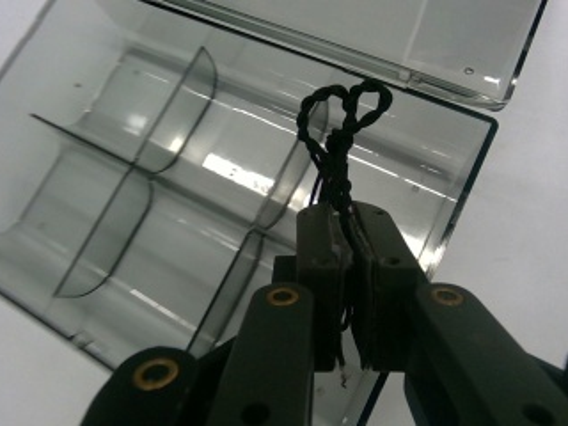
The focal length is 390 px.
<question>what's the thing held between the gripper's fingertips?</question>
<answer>it's a twisted black cord with loops at the top.</answer>
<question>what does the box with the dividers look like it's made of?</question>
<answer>it looks like it's made of clear plastic.</answer>
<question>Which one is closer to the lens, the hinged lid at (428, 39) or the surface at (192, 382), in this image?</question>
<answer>the surface at (192, 382)</answer>
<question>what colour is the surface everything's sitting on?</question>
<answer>white or light grey</answer>
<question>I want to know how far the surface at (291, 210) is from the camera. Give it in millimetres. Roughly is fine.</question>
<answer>roughly 164 mm</answer>
